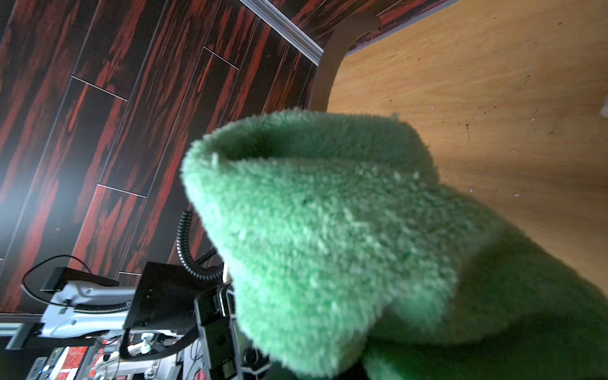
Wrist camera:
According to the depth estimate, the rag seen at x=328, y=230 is two inches from the camera.
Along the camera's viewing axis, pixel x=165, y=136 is twenty-five inches out.
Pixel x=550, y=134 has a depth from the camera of nine inches.
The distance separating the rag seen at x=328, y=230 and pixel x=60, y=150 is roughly thirty-one inches.
